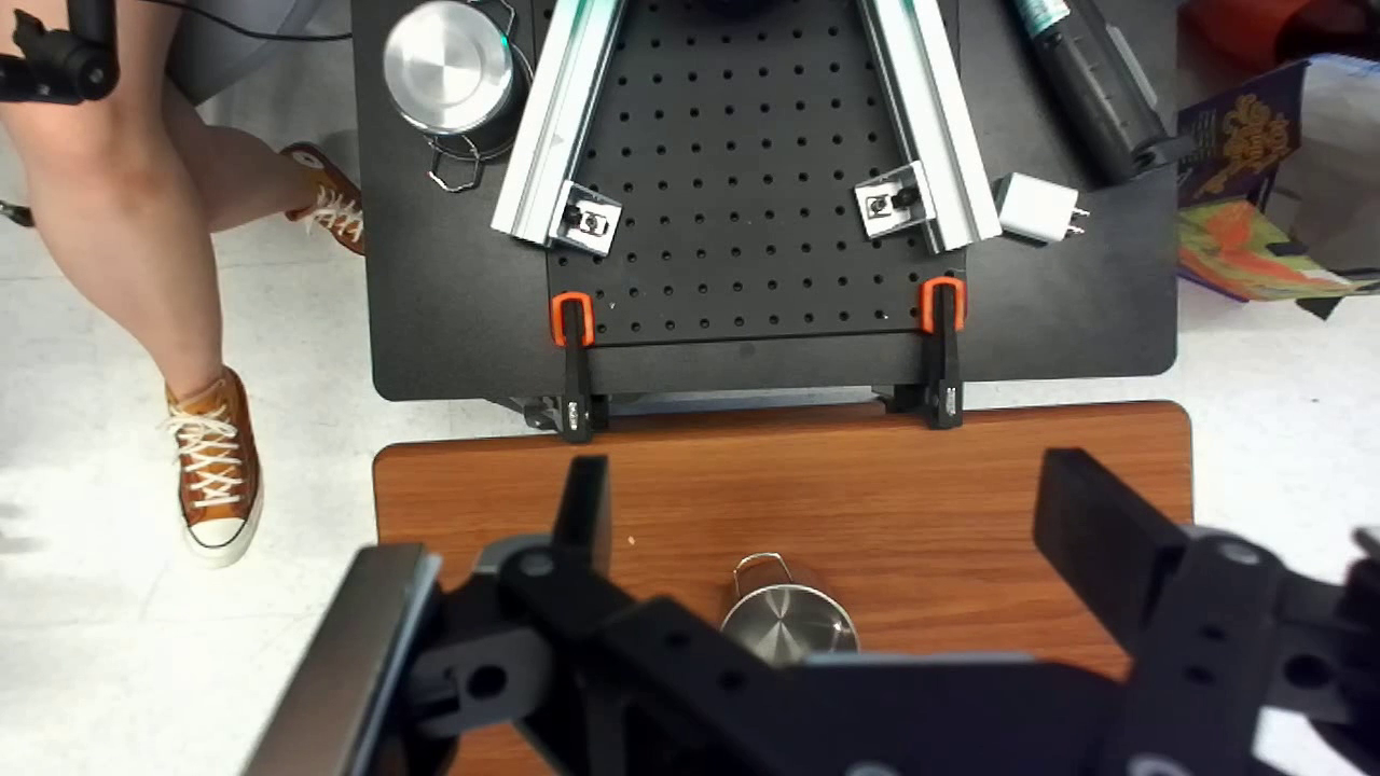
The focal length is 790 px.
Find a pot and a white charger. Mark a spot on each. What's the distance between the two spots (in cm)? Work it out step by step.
Pot: at (788, 620), depth ≈ 57.0 cm
White charger: at (1040, 206), depth ≈ 56.3 cm
Gap in the image plane ≈ 34.6 cm
Depth gap = 57.0 - 56.3 = 0.7 cm
Total distance = √(gap in the image plane² + depth gap²) = √(34.6² + 0.7²) = 34.6 cm
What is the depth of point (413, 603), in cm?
10.3
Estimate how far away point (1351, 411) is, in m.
1.33
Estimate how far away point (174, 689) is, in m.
1.48
